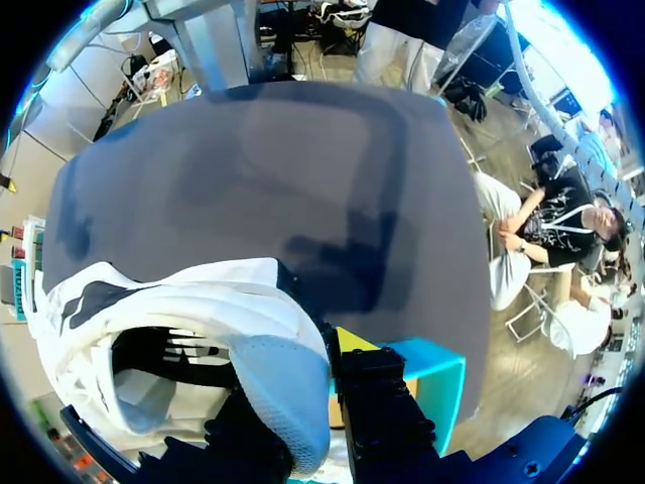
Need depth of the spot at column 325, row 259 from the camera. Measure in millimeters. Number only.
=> 379
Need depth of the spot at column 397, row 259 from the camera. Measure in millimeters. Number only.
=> 391
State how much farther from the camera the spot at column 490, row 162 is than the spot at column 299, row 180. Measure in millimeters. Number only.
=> 1018
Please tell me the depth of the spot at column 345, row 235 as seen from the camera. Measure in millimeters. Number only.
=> 389
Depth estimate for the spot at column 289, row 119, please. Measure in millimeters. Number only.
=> 418
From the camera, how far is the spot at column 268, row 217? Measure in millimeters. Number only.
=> 382
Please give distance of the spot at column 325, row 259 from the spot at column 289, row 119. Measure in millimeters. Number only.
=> 323
